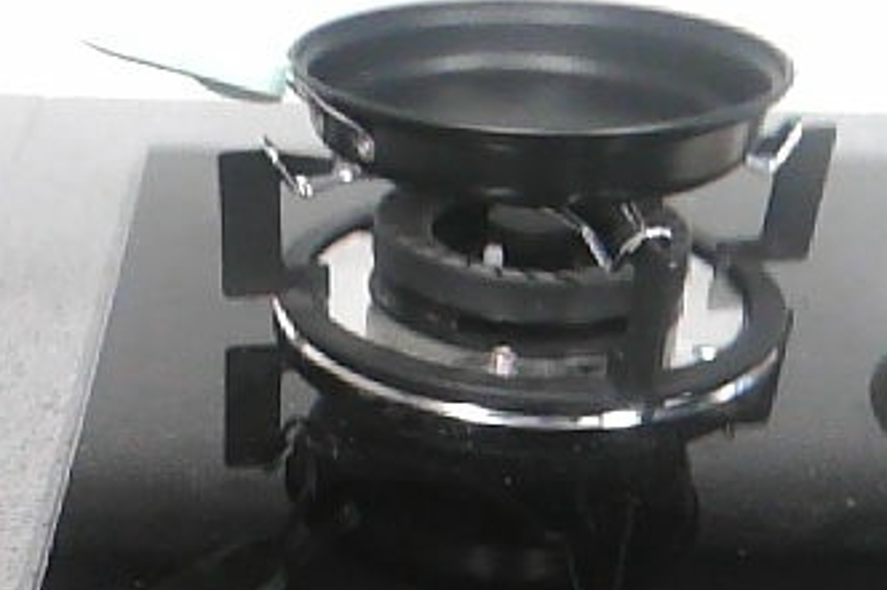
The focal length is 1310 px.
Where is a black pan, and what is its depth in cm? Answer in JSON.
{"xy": [527, 102], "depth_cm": 47.4}
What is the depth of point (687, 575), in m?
0.34
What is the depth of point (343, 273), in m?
0.46
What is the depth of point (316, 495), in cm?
36.2
